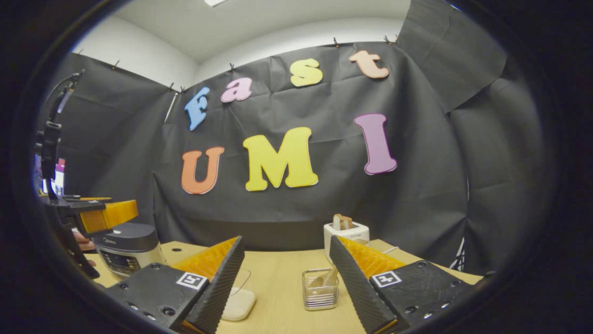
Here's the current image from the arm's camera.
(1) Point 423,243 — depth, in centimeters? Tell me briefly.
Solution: The depth of point 423,243 is 57.1 centimeters.
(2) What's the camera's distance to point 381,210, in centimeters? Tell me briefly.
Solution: The range from the camera to point 381,210 is 67.3 centimeters.
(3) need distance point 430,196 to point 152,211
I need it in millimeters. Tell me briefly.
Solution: A straight line from point 430,196 to point 152,211 would be 1630 millimeters long.
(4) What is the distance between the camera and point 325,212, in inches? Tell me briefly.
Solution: The estimated depth of point 325,212 from the camera is 28.1 inches.
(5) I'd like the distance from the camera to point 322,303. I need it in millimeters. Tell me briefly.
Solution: From the lens, point 322,303 is about 240 millimeters away.
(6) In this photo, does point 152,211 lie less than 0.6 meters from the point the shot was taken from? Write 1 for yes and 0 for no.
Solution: 0
